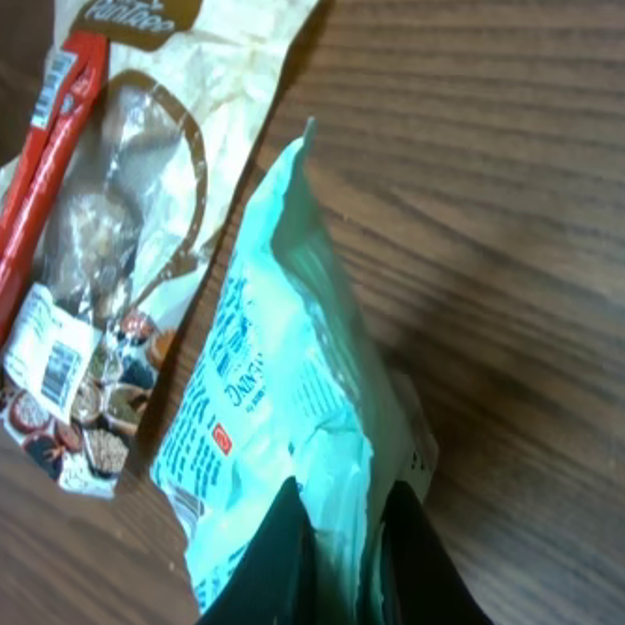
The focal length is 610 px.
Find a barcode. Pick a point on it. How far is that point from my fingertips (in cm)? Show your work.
Where the fingertips would meet: at (356, 512), depth ≈ 9.5 cm
Barcode: at (66, 358), depth ≈ 22.9 cm
Forward = object depth - fingertip depth = 22.9 - 9.5 = 13.4 cm
Right of the fingertips ≈ -11.0 cm
Down from the fingertips ≈ -0.9 cm
Straight-line distance = sqrt(forward^2 + right^2 + down^2) = sqrt(13.4^2 + (-11.0)^2 + (-0.9)^2) = 17.4 cm
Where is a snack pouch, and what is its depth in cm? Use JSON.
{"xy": [195, 19], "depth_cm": 21.9}
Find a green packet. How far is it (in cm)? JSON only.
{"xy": [298, 410], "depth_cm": 9.2}
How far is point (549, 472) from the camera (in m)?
0.16
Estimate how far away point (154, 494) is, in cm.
23.7
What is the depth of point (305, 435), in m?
0.09
